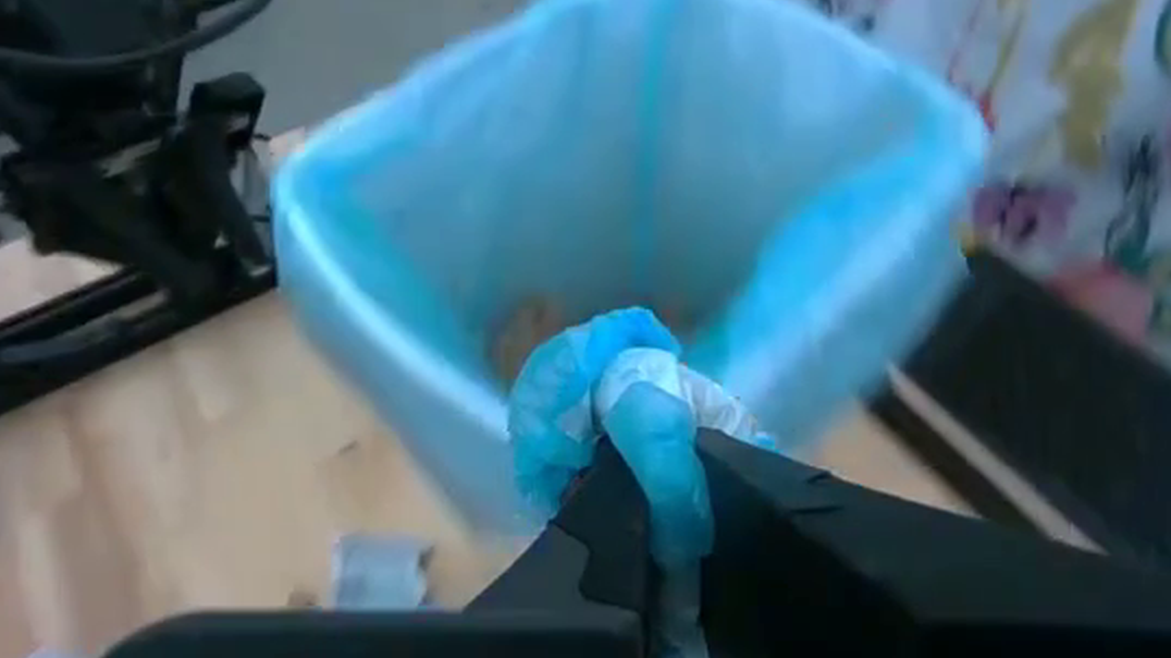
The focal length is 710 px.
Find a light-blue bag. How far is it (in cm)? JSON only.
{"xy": [538, 184], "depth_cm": 34.5}
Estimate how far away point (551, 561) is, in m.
0.066
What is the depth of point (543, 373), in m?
0.119
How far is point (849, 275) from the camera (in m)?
0.214
